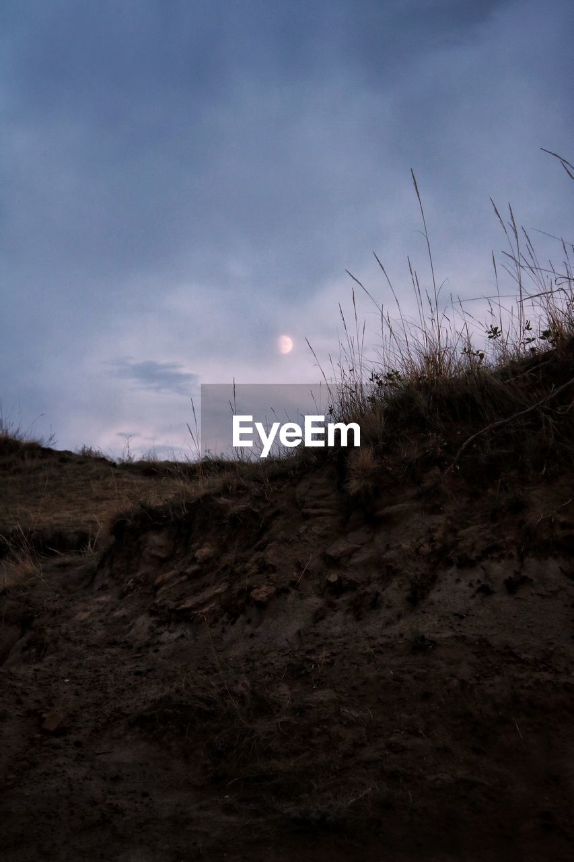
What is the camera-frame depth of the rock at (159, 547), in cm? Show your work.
Edges: (146, 546), (173, 546)
Real span across the line of sight ~ 25.4 cm
Span in the image = 173 - 146 = 27 px
Focal length ~ 620 px
Depth = focal length * real span / span in the image = 620 * 25.4 / 27 = 583.3 cm
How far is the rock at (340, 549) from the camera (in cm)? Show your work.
Edges: (326, 561), (356, 540)
Real span across the line of sight ~ 25.6 cm
Span in the image = sqrt((356 - 326)**2 + (561 - 540)**2) = 37 px
Depth = focal length * real span / span in the image = 620 * 25.6 / 37 = 429.0 cm
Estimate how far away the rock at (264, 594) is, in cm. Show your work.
Edges: (251, 598), (276, 589)
Real span across the line of sight ~ 18.7 cm
Span in the image = sqrt((276 - 251)**2 + (598 - 589)**2) = 27 px
Depth = focal length * real span / span in the image = 620 * 18.7 / 27 = 429.4 cm
